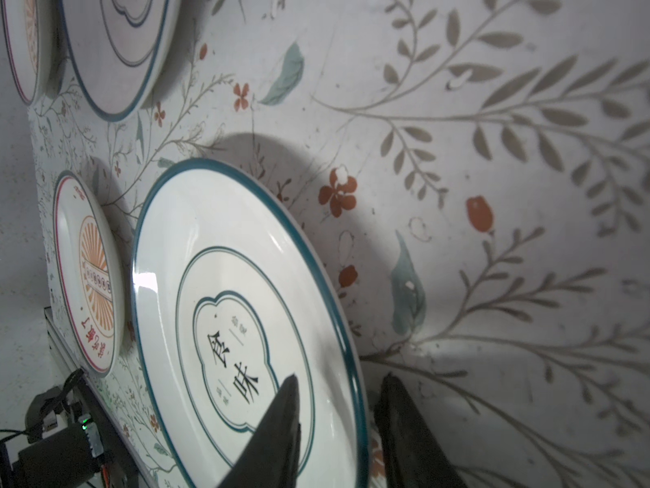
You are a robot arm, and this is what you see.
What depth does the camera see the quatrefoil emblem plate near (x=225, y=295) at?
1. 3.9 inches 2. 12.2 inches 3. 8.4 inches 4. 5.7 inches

4.

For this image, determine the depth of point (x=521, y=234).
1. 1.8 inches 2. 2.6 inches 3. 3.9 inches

2.

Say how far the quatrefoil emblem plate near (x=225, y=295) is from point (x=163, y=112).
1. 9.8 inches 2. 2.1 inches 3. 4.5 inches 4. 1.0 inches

3.

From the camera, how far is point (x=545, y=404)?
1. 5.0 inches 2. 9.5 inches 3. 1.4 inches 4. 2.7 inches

4.

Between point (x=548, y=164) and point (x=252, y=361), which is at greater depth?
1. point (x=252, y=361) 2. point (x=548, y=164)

1.

